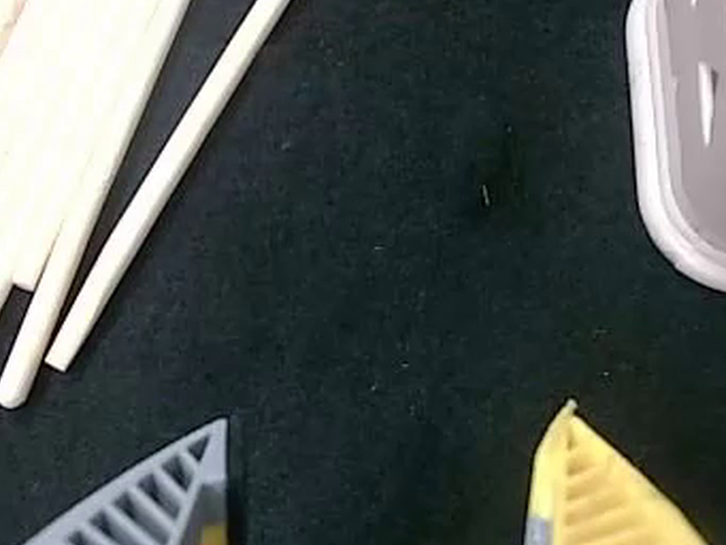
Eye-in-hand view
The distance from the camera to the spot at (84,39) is 199 mm.
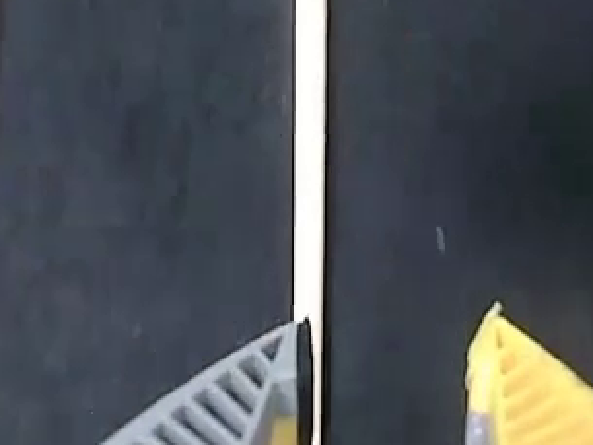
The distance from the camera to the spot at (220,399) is 114 mm.
